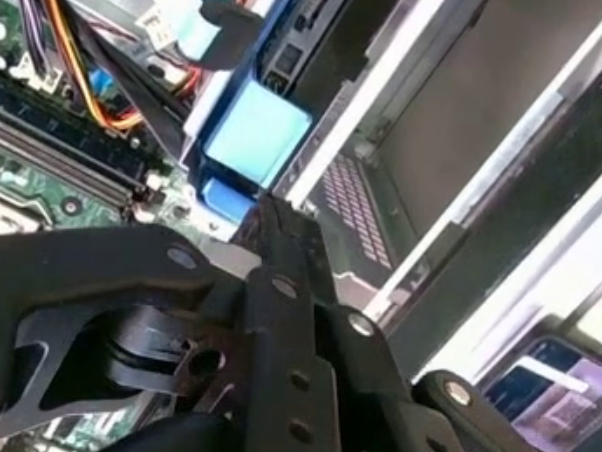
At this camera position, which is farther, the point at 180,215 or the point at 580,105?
the point at 180,215

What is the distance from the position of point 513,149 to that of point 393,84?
16.5cm

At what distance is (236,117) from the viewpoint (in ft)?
0.675

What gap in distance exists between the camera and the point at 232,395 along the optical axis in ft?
0.296

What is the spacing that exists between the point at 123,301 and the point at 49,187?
0.282m

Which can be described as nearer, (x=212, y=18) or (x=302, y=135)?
(x=212, y=18)

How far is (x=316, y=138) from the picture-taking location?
216 millimetres

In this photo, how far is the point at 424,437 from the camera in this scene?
0.095 m

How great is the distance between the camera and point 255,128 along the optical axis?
0.207 metres

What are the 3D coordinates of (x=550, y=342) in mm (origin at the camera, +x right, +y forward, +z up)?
(148, 426, -71)

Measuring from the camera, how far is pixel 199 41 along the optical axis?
5.39 inches

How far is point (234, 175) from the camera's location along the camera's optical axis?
21.5cm

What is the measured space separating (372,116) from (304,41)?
17.0 cm

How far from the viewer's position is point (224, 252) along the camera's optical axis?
0.132m

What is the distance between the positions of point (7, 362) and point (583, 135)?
168mm

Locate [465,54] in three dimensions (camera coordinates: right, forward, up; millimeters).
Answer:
(73, 327, 76)

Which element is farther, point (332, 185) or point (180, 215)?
point (180, 215)

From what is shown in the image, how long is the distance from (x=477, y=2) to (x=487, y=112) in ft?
0.308

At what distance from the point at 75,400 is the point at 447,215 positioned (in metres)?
0.138

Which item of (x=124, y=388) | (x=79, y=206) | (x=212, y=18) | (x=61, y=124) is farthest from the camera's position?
(x=79, y=206)

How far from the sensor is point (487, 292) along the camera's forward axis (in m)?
0.216

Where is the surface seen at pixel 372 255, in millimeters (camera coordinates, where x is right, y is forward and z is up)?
(25, 253, -11)

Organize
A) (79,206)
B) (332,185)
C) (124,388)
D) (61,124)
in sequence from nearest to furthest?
(124,388) < (332,185) < (61,124) < (79,206)
